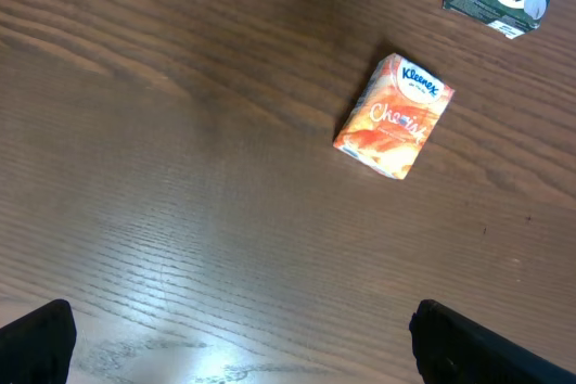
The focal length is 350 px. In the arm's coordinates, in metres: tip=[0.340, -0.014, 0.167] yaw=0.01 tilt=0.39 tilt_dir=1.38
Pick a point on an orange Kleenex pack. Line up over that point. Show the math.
Orange Kleenex pack: at (405, 99)
Spot straight below the gripper: (219, 224)
Error right in the picture ≈ 0.126 m
Error up in the picture ≈ 0.090 m
Picture right, in the arm's axes = (cos(yaw), sin(yaw)) = (cos(0.01), sin(0.01)) = (1.000, 0.010)
Picture up, in the arm's axes = (-sin(yaw), cos(yaw)) = (-0.010, 1.000)
Move = error right × picture right + error up × picture up = 0.126 × (1.000, 0.010) + 0.090 × (-0.010, 1.000) = (0.125, 0.091) m
New position = tip + move = (0.340, -0.014) + (0.125, 0.091) = (0.465, 0.077) m
Length of the move = √(0.125² + 0.091²) = 0.155 m
Lined up before the move (within 0.02 m)? 0.155 ≥ 0.02, so no
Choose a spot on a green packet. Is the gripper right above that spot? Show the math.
Green packet: at (513, 16)
Spot straight below the gripper: (219, 224)
Error right in the picture ≈ 0.209 m
Error up in the picture ≈ 0.151 m
Picture right, in the arm's axes = (cos(yaw), sin(yaw)) = (cos(0.01), sin(0.01)) = (1.000, 0.010)
Picture up, in the arm's axes = (-sin(yaw), cos(yaw)) = (-0.010, 1.000)
Move = error right × picture right + error up × picture up = 0.209 × (1.000, 0.010) + 0.151 × (-0.010, 1.000) = (0.207, 0.153) m
New position = tip + move = (0.340, -0.014) + (0.207, 0.153) = (0.547, 0.139) m
Length of the move = √(0.207² + 0.153²) = 0.257 m
Lined up (within 0.02 m)? 0.257 ≥ 0.02, so no
